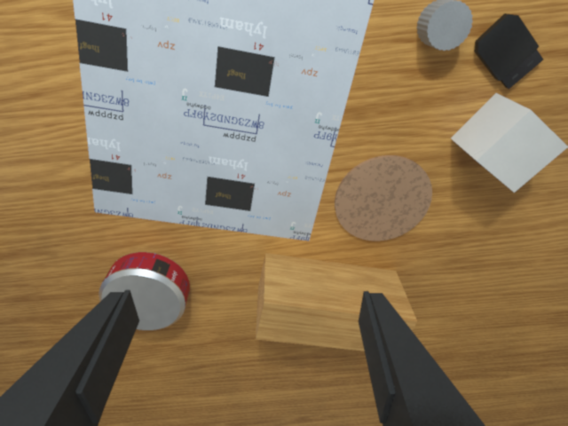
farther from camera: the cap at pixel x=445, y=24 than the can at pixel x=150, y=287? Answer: no
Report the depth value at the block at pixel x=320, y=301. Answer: about 33.8 centimeters
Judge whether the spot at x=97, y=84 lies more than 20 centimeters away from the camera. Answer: yes
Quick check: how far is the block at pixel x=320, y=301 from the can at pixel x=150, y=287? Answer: about 16.5 centimeters
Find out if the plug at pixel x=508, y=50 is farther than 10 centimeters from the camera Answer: yes
